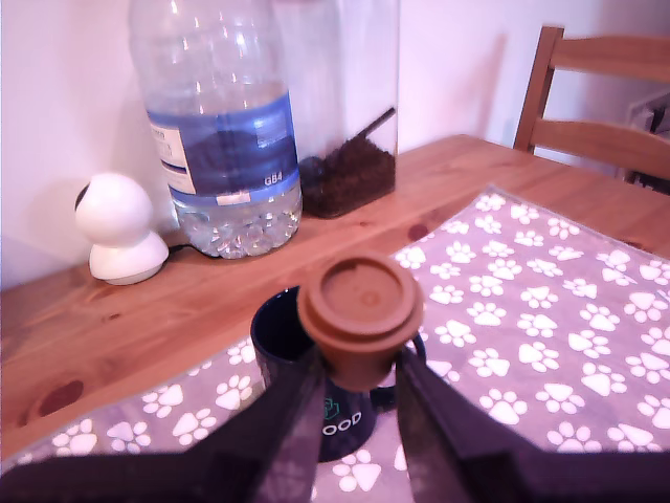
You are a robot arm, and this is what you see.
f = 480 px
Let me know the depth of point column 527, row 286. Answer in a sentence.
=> Relative to the camera, point column 527, row 286 sits at a depth of 18.8 inches.
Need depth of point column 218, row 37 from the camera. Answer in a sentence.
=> From the look of it, point column 218, row 37 is 17.4 inches from the camera.
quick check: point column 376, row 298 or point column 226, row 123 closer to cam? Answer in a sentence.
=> Of point column 376, row 298 and point column 226, row 123, the lower depth value goes to point column 376, row 298.
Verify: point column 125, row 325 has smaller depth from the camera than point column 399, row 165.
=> Yes.
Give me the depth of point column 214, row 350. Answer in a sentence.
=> The z-distance from the camera to point column 214, row 350 is 17.3 inches.
